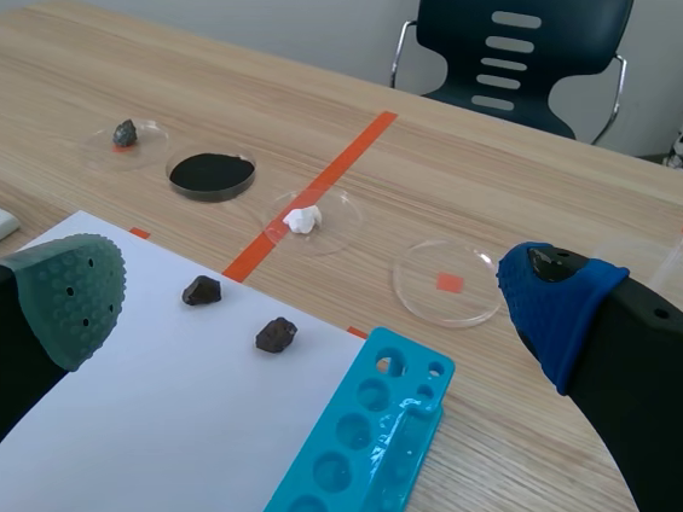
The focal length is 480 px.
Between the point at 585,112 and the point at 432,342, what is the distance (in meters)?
1.682

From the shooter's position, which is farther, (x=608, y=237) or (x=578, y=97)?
(x=578, y=97)

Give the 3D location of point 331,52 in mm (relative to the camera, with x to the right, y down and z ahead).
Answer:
(-31, -649, 1490)

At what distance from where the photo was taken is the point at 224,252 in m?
0.413

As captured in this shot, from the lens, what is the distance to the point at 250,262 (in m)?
0.406

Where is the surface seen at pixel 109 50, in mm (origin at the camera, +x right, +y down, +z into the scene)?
(-338, -300, 686)

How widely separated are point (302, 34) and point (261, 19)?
0.431ft

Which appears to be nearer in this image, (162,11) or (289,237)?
(289,237)

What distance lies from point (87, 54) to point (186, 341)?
53.5 centimetres

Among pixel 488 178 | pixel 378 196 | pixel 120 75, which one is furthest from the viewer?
pixel 120 75

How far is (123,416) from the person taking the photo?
30.7 cm

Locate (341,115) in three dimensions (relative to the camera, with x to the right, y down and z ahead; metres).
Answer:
(0.000, -0.176, 0.586)

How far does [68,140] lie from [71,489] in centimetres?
38.6

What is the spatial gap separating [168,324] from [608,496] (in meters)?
0.318

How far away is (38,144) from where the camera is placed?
1.686 feet

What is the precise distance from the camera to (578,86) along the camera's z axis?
1.622 m

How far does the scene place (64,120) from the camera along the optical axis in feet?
1.803

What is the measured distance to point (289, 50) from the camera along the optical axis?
1.502 metres

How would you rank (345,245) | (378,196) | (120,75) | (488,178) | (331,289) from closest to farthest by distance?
(331,289) < (345,245) < (378,196) < (488,178) < (120,75)

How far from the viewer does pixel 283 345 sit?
0.339 m

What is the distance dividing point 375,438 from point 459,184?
33.4 centimetres

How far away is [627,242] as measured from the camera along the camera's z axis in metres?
0.448

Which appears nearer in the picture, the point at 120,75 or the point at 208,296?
the point at 208,296
